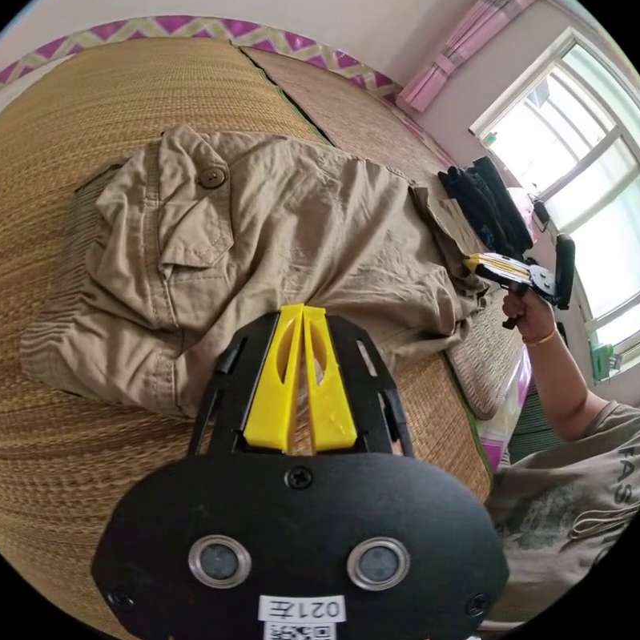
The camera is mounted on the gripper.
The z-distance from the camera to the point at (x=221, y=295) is 22.8 centimeters.
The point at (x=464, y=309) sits 48.6 centimeters from the camera.
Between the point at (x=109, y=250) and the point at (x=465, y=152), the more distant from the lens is the point at (x=465, y=152).
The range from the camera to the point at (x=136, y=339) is 17.3 centimeters.
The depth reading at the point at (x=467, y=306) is 49.4 centimeters.
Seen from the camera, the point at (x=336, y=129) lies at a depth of 63.0 centimeters.
